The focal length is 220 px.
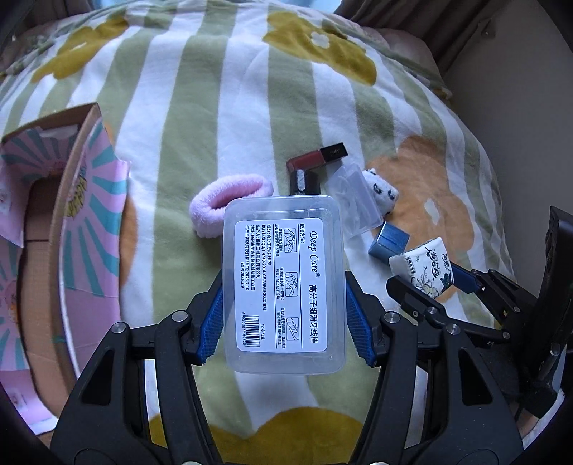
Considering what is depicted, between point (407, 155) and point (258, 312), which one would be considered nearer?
point (258, 312)

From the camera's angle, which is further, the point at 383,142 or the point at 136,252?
the point at 383,142

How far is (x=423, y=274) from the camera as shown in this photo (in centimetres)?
14.2

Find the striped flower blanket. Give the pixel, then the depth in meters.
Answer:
(222, 107), 0.262 meters

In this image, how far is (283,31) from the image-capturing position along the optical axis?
33.4cm

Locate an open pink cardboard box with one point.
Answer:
(85, 222)

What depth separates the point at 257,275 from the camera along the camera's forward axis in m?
0.096

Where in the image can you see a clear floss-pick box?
(282, 286)

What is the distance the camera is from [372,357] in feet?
0.205

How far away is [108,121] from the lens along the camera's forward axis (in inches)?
8.14

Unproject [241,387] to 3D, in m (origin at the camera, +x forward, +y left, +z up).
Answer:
(0.158, 0.042, -0.157)

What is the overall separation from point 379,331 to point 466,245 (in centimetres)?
39.0

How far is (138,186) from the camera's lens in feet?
0.669

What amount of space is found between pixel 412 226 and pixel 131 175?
1.238ft

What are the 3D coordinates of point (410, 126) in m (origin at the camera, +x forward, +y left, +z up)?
(0.324, -0.220, 0.166)

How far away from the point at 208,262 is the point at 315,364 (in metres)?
0.149

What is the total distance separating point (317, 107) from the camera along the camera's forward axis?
0.969ft

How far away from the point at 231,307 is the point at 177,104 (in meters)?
0.279

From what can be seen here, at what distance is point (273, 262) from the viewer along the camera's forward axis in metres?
0.098

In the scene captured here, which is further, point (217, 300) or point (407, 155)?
point (407, 155)
